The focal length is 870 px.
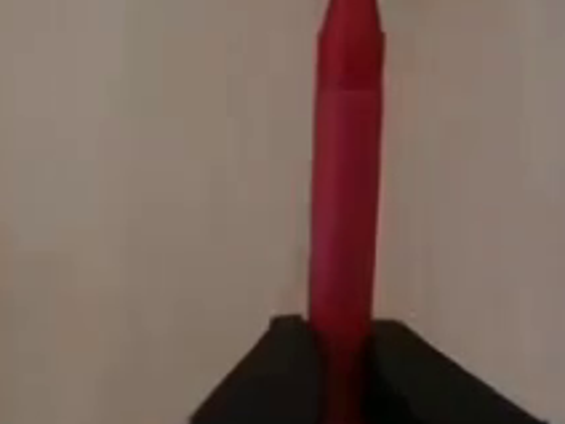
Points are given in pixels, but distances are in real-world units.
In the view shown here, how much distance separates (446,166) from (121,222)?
0.073 metres

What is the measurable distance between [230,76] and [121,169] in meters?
0.032

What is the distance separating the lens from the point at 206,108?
0.194m

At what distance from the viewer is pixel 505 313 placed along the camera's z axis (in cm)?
18.6

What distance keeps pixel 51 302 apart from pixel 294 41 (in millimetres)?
79

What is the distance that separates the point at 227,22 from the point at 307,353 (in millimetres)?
120

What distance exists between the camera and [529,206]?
0.190m

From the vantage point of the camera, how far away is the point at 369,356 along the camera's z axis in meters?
0.096

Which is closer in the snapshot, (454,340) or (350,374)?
(350,374)

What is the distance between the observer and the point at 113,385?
0.599 ft

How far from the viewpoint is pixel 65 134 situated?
0.632 feet

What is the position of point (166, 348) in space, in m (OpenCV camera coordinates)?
(-0.025, 0.029, 0.184)

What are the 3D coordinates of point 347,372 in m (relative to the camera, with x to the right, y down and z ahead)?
(0.007, 0.018, 0.099)

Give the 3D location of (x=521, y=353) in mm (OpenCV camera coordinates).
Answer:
(51, 30, 184)

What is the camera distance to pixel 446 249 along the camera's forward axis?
18.8 cm

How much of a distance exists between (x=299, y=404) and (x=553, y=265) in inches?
4.76

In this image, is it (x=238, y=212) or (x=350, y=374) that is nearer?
(x=350, y=374)

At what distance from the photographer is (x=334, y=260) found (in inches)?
3.82

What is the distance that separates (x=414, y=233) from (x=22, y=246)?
0.281ft

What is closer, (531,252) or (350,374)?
(350,374)

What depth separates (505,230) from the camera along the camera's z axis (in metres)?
0.189
